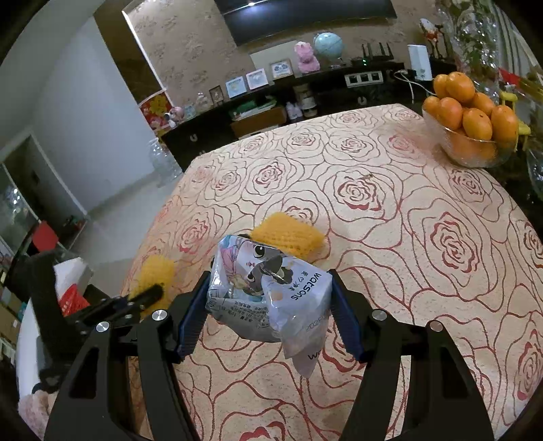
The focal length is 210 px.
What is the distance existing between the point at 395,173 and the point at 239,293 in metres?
0.28

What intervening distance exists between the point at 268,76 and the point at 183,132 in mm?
680

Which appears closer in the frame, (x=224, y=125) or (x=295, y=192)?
(x=295, y=192)

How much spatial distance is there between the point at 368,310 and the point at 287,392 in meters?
0.12

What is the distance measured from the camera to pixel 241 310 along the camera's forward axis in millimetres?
91

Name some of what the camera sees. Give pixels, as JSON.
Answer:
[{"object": "yellow foam net", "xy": [292, 234]}]

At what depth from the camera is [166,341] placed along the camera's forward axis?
0.202ft

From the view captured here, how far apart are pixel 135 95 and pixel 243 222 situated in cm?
201.6

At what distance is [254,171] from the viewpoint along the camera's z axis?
40.1 cm

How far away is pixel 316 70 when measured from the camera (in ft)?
3.20

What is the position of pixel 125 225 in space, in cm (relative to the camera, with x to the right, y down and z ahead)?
(-132.0, 1.3, 159.0)

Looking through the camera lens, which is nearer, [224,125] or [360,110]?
[360,110]

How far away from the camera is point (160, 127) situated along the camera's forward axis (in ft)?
5.37

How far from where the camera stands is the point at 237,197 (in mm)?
354

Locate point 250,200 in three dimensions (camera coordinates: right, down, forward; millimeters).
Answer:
(-31, -37, 333)

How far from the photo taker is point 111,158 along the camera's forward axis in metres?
1.91

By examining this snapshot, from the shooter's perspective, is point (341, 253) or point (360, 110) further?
point (360, 110)

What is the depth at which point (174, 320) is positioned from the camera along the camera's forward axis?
7.1 cm
